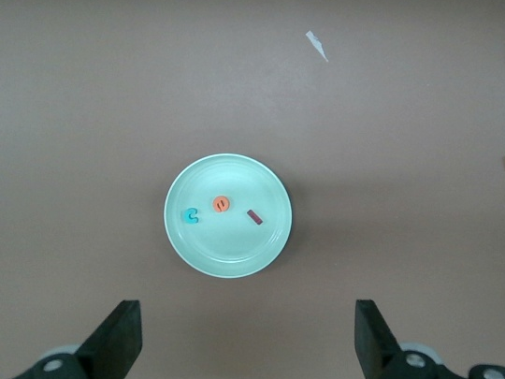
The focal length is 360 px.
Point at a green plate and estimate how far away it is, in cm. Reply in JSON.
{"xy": [235, 241], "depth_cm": 58.6}
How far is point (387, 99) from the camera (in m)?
0.564
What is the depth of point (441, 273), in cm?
59.6
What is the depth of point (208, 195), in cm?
57.7
